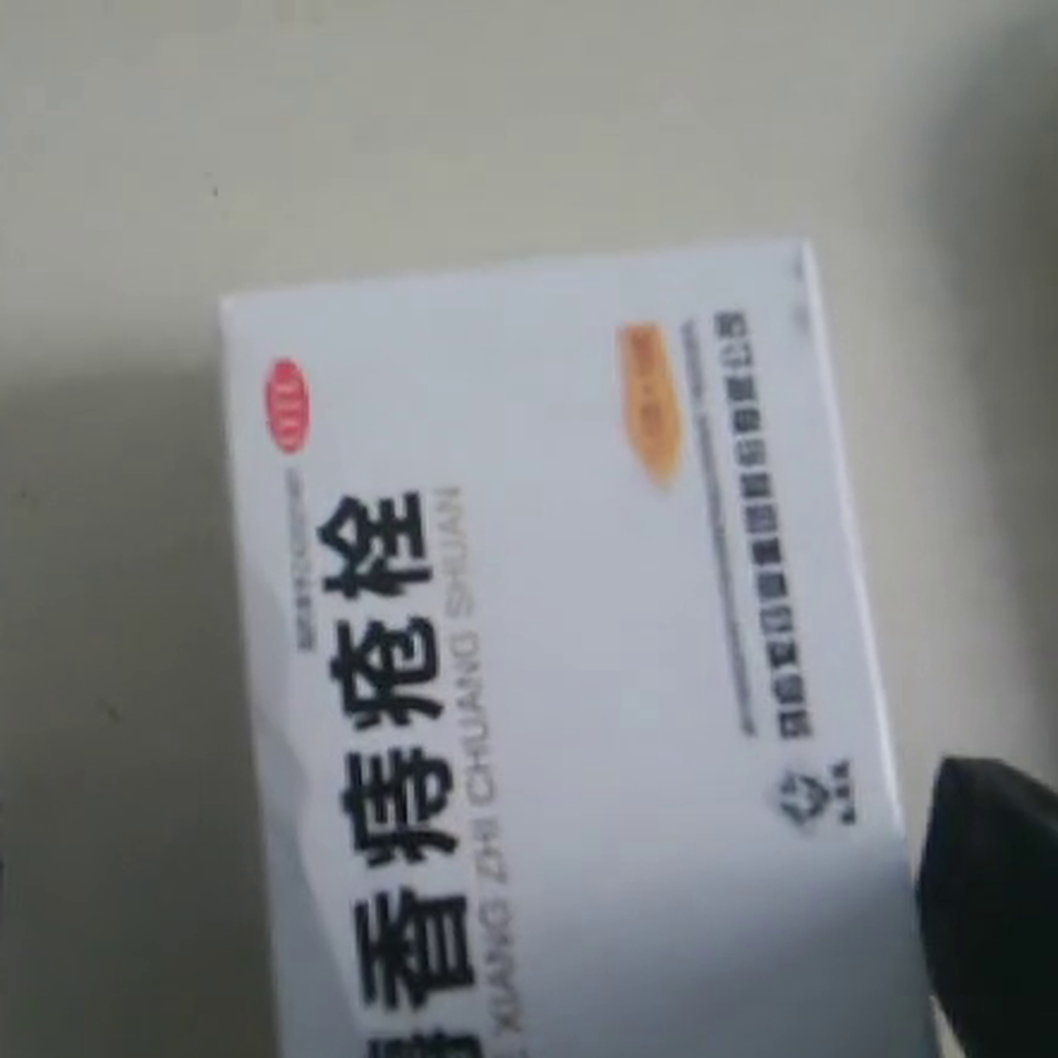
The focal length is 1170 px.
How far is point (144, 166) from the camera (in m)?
0.145
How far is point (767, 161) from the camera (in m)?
0.145
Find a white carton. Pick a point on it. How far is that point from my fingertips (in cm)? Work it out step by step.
Where the fingertips would meet: pixel (478, 835), depth ~ 12.0 cm
White carton: pixel (566, 719), depth ~ 9.7 cm
Forward = object depth - fingertip depth = 9.7 - 12.0 = -2.3 cm
Right of the fingertips ~ 0.7 cm
Down from the fingertips ~ -1.6 cm
Distance = sqrt(forward**2 + right**2 + down**2) = sqrt((-2.3)**2 + 0.7**2 + (-1.6)**2) = 2.9 cm
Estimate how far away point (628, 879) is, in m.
0.095
